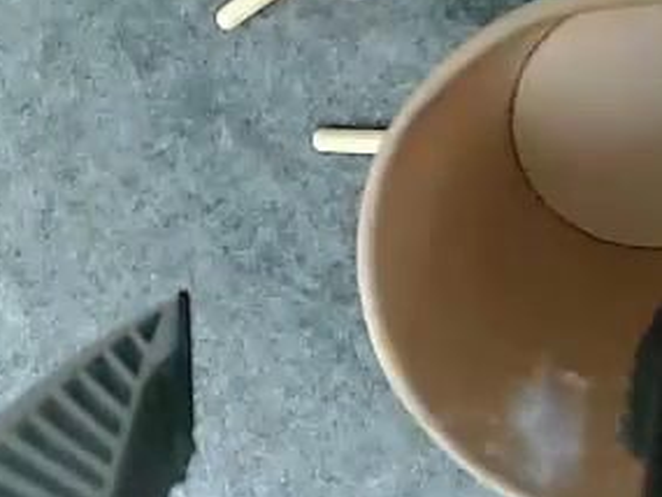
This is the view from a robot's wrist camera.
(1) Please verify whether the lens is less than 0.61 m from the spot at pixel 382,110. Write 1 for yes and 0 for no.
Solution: 1
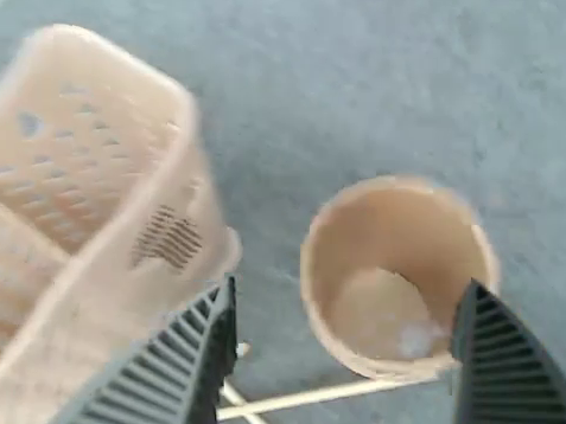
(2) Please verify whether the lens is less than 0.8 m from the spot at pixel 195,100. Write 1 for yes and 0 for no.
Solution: 1
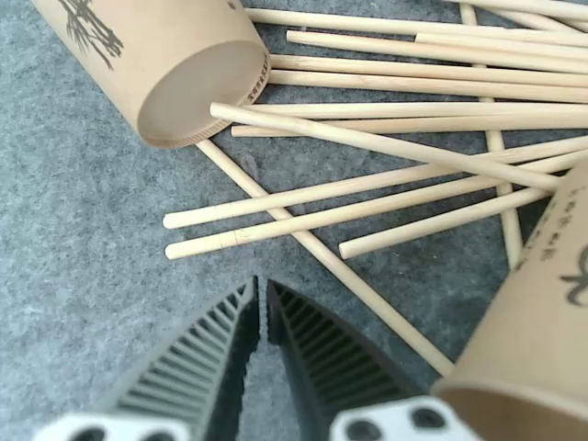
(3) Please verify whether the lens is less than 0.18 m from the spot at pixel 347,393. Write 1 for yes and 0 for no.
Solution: 1
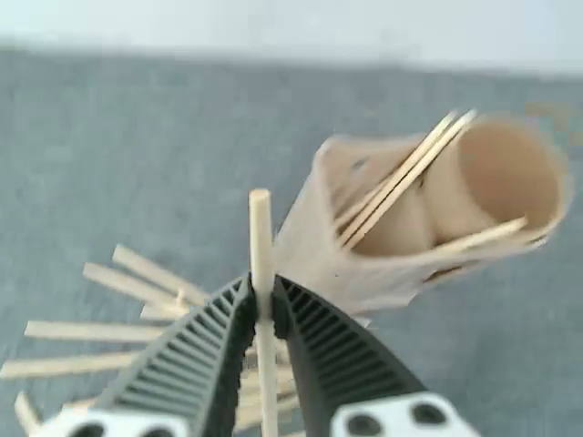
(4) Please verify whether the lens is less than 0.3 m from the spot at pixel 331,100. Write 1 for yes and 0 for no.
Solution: 0
